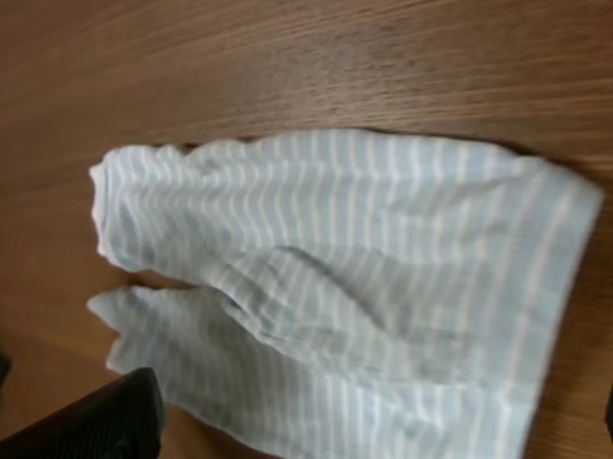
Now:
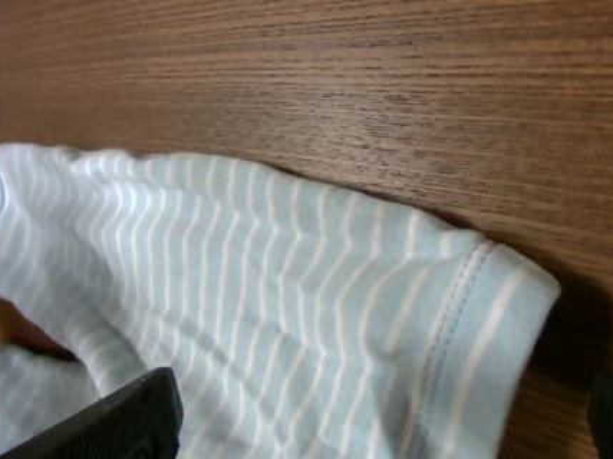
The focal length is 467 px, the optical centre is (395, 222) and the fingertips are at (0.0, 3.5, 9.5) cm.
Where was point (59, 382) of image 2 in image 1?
[181, 305]
